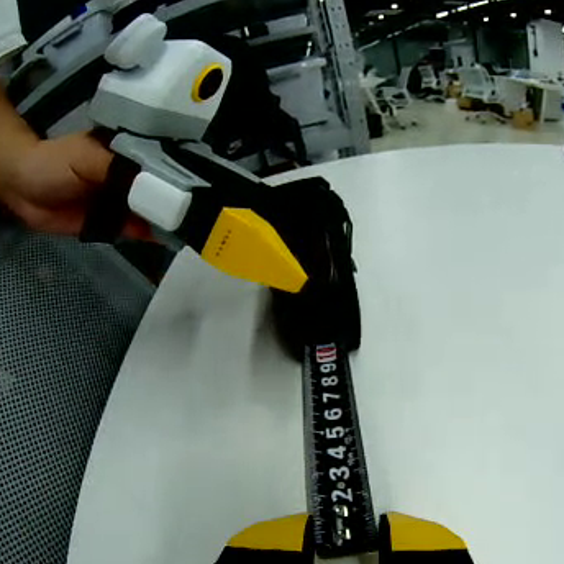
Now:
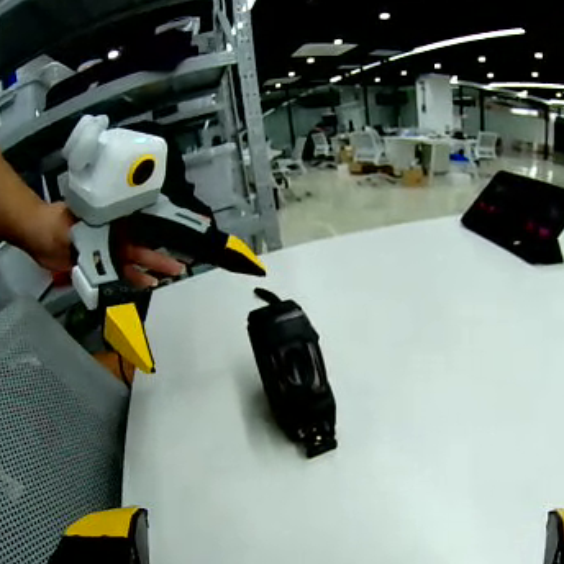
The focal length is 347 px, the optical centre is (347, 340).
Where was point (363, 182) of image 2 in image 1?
[471, 118]
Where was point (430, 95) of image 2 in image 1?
[541, 41]
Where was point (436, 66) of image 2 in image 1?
[547, 12]
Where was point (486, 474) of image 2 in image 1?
[550, 457]
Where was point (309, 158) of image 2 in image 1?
[415, 89]
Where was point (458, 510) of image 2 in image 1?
[495, 504]
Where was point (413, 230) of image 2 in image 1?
[512, 151]
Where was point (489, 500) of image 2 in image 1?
[544, 499]
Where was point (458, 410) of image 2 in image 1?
[532, 356]
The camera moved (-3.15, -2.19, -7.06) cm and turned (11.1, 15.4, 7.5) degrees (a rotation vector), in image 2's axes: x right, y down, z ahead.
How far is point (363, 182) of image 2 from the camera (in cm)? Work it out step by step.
Same point in image 1: (471, 118)
Lens distortion: too large to triangulate
Depth: about 410.5 cm
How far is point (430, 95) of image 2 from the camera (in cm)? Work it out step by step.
Same point in image 1: (541, 41)
Lens distortion: too large to triangulate
Depth: about 457.9 cm
